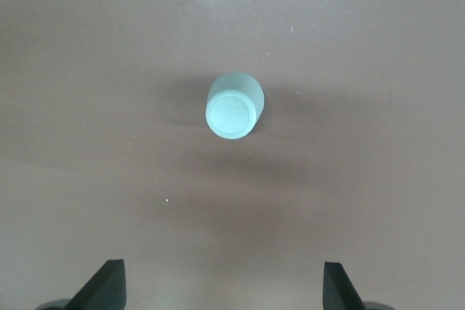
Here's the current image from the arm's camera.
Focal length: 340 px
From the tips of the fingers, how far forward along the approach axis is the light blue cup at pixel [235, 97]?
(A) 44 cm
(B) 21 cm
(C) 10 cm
(B) 21 cm
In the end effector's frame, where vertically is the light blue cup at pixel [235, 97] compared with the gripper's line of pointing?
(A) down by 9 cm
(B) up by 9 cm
(B) up by 9 cm
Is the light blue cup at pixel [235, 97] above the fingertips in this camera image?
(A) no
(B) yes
(B) yes
